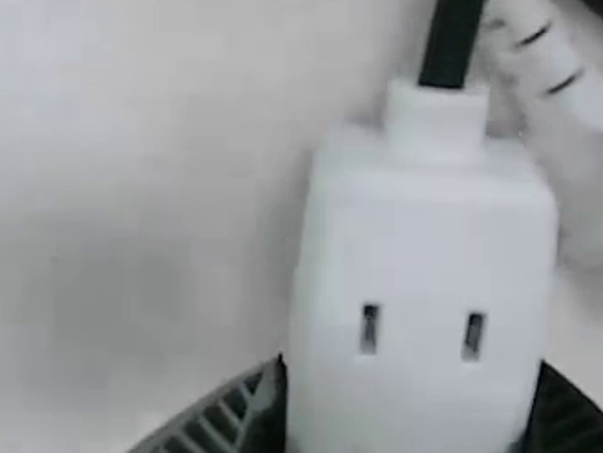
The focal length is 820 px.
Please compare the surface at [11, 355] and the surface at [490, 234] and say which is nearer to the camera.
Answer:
surface at [490, 234]
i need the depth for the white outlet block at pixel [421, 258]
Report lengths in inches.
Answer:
3.8
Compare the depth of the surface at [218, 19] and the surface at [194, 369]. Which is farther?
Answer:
surface at [194, 369]
